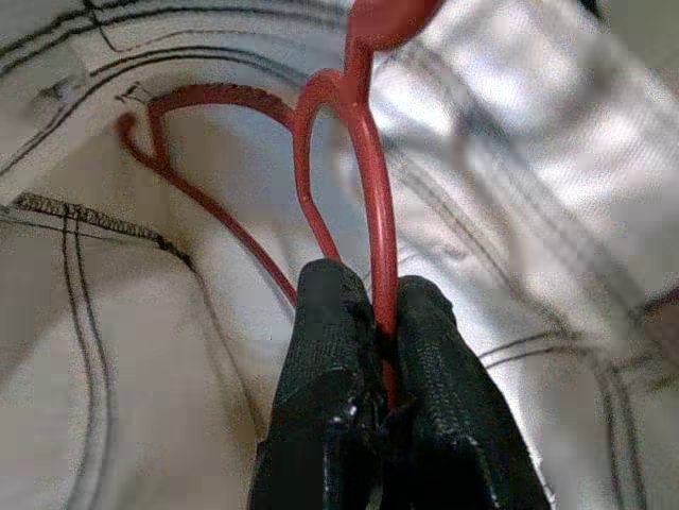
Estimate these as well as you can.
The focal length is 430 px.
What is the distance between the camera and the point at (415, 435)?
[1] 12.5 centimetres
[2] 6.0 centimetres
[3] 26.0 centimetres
2
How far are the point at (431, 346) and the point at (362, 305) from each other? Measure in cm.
1.4 centimetres
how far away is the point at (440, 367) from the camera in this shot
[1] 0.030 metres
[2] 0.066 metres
2
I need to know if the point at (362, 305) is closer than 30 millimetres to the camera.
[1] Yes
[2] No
2
